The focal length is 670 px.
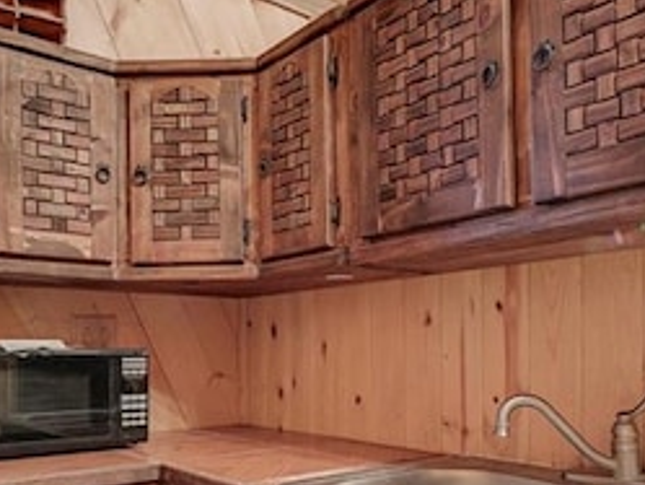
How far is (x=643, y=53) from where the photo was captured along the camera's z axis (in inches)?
41.7

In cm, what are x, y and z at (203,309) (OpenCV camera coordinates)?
(-42, 26, 241)

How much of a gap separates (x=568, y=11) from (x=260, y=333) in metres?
1.59

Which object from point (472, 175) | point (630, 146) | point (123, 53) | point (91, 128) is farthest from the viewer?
point (123, 53)

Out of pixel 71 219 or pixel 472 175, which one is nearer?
pixel 472 175

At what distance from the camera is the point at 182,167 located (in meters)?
1.93

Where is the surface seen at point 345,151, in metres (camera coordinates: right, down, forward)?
(0.06, -0.20, 1.65)

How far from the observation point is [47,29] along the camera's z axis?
2.01 m

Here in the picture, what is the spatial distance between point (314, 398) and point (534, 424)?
834 mm

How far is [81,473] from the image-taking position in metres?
1.47

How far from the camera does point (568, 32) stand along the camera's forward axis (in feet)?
3.85

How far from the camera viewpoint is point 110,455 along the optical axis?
172cm

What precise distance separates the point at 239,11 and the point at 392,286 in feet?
4.20

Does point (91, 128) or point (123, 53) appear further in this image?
point (123, 53)

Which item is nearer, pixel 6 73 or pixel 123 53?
pixel 6 73

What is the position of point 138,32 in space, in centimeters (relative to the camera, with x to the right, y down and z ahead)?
(-59, -67, 237)

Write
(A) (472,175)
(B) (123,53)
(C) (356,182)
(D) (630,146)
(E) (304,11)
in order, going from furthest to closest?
(E) (304,11)
(B) (123,53)
(C) (356,182)
(A) (472,175)
(D) (630,146)

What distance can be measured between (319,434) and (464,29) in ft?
4.33

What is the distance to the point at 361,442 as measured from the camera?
76.7 inches

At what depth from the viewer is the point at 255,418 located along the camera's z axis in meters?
2.40

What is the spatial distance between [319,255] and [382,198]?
0.26 metres

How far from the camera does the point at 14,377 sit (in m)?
1.71

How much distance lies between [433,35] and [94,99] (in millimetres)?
974
